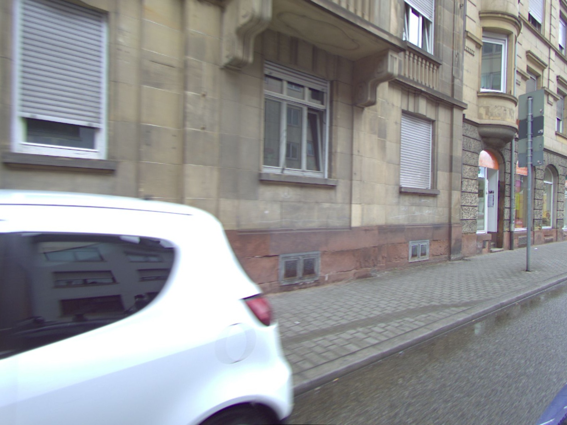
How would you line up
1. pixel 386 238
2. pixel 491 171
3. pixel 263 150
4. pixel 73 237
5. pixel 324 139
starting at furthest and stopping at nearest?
pixel 491 171 → pixel 386 238 → pixel 324 139 → pixel 263 150 → pixel 73 237

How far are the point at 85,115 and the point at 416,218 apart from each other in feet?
23.0

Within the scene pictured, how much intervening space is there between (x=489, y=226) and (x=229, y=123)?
32.4 feet

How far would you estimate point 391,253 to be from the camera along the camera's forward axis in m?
7.71

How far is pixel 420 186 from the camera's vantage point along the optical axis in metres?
8.53

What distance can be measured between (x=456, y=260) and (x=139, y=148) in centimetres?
823

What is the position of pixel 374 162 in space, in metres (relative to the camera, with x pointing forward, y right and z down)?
(6.97, 1.83, -0.96)

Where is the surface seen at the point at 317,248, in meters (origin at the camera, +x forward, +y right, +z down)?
(6.02, 0.59, 0.59)

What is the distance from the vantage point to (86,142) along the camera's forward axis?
453cm

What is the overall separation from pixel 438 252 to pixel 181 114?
7.12 m

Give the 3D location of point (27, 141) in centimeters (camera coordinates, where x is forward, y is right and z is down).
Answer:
(401, -284, -76)

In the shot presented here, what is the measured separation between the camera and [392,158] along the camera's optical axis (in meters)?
7.72

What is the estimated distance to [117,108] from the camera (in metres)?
4.37

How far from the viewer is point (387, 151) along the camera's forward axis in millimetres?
7523

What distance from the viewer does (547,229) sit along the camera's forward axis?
14057 mm

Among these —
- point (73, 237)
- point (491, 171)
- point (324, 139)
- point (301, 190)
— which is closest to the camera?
point (73, 237)

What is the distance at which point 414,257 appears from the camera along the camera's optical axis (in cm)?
822

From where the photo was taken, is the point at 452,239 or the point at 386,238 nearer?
the point at 386,238

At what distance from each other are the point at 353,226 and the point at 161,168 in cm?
361

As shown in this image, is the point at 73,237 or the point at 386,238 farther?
the point at 386,238

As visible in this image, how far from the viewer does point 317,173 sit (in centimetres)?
633

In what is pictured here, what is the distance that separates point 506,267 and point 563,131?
10559 millimetres

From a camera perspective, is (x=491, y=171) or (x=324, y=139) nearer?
(x=324, y=139)
